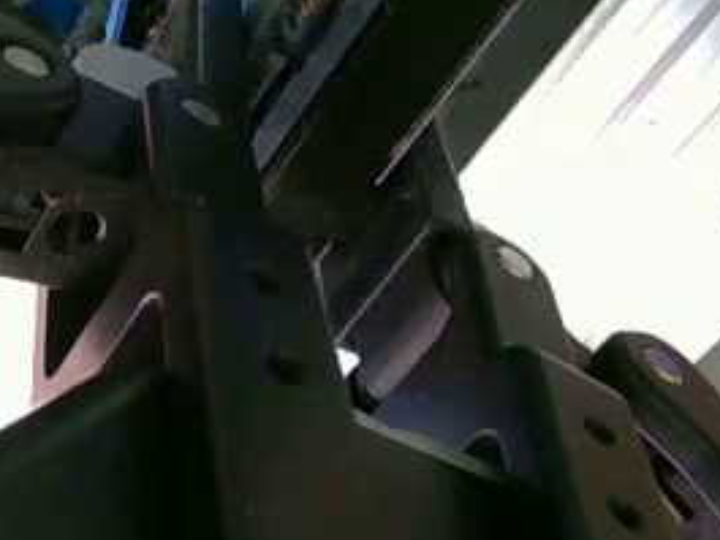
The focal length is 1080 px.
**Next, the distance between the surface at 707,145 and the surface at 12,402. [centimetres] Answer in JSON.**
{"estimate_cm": 41.0}

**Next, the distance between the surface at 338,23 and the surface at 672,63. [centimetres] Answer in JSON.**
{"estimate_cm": 41.8}

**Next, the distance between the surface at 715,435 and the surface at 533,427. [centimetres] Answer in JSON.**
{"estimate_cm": 2.7}

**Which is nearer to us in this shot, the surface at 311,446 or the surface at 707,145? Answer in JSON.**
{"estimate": "surface at 311,446"}

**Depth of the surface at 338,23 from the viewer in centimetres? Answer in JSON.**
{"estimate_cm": 13.0}

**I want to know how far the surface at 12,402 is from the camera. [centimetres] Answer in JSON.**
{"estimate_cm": 63.2}

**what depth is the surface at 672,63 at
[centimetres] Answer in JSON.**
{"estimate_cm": 51.6}

